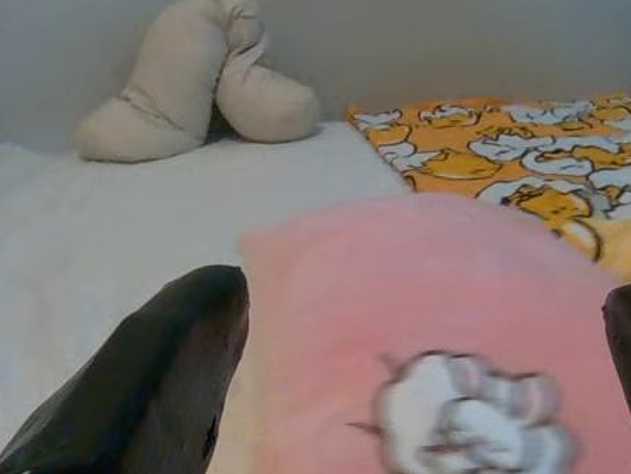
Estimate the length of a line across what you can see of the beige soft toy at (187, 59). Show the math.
Real span ≈ 27.0 cm
Endpoints: (180, 1), (199, 144)
Span in the image = √((199 − 180)² + (144 − 1)²) = 144 px
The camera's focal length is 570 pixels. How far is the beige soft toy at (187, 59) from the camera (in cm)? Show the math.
Distance from the camera = focal length × real span / span in the image = 570 × 27.0 / 144 = 106.9 cm
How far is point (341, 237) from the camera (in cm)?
36.9
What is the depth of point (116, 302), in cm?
56.8
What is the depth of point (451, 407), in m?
0.222
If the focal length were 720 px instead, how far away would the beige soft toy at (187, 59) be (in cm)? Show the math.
Distance from the camera = focal length × real span / span in the image = 720 × 27.0 / 144 = 135.0 cm
